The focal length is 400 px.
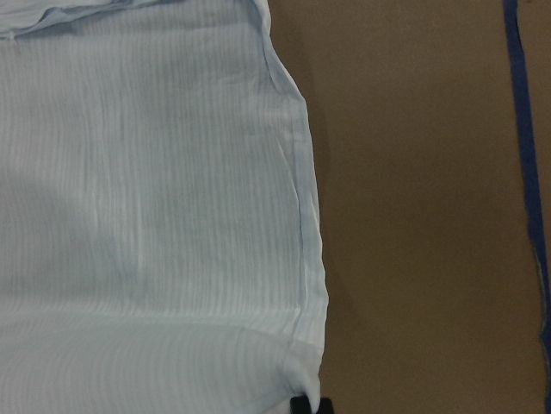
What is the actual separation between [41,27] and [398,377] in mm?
375

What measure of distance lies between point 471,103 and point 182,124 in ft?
0.665

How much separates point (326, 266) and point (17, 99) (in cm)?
27.6

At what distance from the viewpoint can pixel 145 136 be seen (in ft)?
0.986

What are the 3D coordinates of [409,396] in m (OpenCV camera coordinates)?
(0.089, 0.127, 0.265)

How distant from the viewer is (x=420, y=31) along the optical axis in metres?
0.275

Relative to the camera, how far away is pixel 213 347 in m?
0.225

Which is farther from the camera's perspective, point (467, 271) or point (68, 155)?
point (68, 155)

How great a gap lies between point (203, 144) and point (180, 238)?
0.071 m

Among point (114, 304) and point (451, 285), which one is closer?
point (451, 285)

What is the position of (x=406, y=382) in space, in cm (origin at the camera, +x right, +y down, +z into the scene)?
(8.7, 11.8, 26.6)

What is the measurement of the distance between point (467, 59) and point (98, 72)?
270mm

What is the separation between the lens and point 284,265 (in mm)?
281

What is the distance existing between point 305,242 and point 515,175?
14.6 cm

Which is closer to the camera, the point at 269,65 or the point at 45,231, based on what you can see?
the point at 269,65

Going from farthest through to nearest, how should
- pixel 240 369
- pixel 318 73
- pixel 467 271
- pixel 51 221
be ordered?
pixel 51 221
pixel 318 73
pixel 467 271
pixel 240 369

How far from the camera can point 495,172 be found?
0.865 ft

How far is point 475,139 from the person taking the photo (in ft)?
0.874

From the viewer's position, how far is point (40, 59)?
1.034ft

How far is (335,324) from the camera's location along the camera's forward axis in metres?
0.274

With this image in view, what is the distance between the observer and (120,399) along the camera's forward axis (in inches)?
8.90

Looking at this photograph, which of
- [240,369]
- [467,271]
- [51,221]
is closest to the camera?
[240,369]

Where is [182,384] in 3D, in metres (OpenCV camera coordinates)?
(-0.051, 0.096, 0.215)
